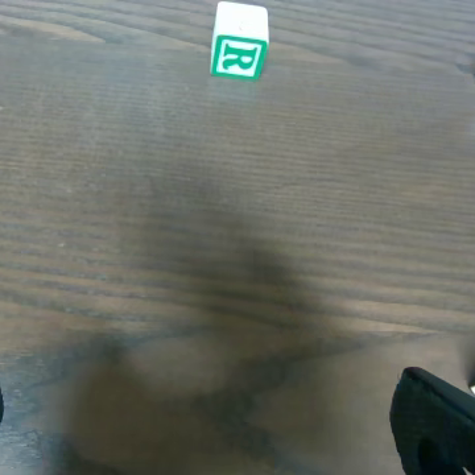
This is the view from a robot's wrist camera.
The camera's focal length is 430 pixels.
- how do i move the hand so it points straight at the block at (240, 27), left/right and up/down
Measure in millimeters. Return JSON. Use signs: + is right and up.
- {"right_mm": 27, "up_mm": 73}
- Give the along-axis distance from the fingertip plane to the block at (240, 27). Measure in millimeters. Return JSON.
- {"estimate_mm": 200}
